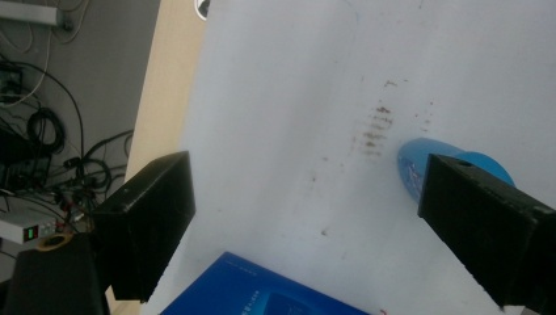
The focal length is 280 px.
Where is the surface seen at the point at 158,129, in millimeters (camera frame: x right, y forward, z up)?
(-185, 441, 43)

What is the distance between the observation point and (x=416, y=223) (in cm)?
36.0

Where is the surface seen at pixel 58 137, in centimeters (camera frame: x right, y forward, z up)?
(-94.2, 121.4, 8.5)

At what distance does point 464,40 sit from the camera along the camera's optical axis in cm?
32.5

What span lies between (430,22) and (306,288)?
1.230 ft

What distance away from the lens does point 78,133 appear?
1.189 meters

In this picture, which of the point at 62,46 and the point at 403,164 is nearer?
the point at 403,164

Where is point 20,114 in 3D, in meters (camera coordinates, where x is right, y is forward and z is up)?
(-1.138, 1.250, 0.187)

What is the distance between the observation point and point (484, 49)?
32.1cm

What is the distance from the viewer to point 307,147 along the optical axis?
0.381 metres

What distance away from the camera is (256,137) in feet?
1.298

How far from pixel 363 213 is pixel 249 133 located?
7.39 inches

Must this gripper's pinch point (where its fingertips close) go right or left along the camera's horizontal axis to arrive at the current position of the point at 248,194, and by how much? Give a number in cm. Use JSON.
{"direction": "left", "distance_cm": 5.1}

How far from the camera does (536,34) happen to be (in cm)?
30.9

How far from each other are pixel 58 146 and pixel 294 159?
1.283 metres

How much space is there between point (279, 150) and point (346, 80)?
0.411 feet

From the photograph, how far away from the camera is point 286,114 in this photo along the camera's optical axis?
0.382m

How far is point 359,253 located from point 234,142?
230mm

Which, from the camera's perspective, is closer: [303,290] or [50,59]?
[303,290]

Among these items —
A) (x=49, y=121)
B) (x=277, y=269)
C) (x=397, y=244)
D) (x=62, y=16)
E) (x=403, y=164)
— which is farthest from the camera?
(x=49, y=121)

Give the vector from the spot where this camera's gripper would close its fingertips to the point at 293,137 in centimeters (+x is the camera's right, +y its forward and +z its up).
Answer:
(1.1, 27.1, 3.3)

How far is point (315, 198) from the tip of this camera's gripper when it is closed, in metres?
0.281

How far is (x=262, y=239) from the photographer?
1.346ft

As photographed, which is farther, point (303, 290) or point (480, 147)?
point (303, 290)

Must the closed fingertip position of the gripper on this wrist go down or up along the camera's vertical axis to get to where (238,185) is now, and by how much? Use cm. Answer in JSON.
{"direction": "down", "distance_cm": 3.5}

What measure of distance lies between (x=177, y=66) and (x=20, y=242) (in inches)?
48.31

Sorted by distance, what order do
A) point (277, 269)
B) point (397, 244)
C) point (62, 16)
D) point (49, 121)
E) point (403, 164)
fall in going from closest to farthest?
point (403, 164), point (397, 244), point (277, 269), point (62, 16), point (49, 121)
